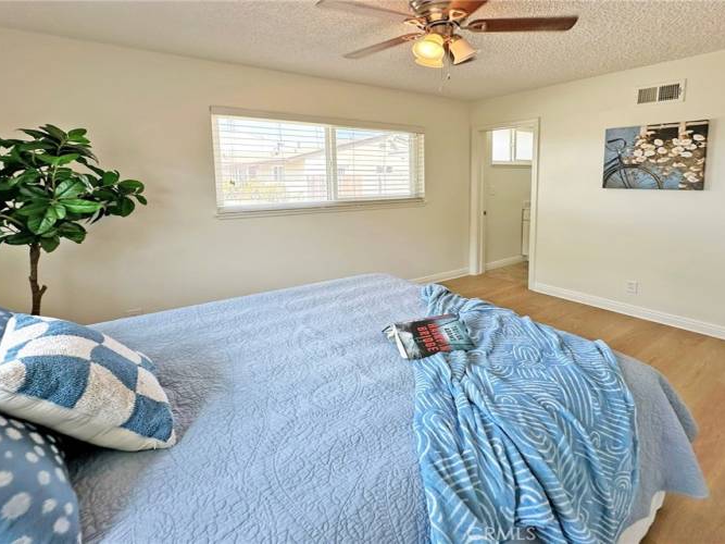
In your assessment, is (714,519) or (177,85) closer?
(714,519)

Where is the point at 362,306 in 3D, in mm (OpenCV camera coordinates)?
(4, 185, 2292)

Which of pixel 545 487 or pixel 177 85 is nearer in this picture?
pixel 545 487

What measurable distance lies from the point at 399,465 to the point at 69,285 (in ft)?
10.2

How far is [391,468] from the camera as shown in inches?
39.8

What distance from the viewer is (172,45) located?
10.3ft

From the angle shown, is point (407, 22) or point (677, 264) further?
point (677, 264)

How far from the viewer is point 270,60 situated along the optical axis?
347 cm

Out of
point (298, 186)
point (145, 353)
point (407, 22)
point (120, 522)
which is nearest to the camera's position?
point (120, 522)

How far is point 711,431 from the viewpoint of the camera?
212 centimetres

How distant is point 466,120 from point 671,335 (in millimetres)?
3323

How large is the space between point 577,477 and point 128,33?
11.5 feet

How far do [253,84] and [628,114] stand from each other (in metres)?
3.33

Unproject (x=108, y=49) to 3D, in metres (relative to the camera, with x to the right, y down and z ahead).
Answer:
(-1.80, -1.58, 3.13)

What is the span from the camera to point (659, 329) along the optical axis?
3519mm

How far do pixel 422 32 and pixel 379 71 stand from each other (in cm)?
152

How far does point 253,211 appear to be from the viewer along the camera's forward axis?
151 inches

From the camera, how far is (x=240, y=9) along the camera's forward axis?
2484 millimetres

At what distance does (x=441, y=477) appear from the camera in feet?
3.15

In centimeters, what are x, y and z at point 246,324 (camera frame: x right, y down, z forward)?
(-56, 26, 209)

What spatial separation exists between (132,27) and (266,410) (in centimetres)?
275

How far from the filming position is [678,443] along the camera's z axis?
1.41 metres

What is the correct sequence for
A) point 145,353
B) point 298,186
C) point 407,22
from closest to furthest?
point 145,353, point 407,22, point 298,186
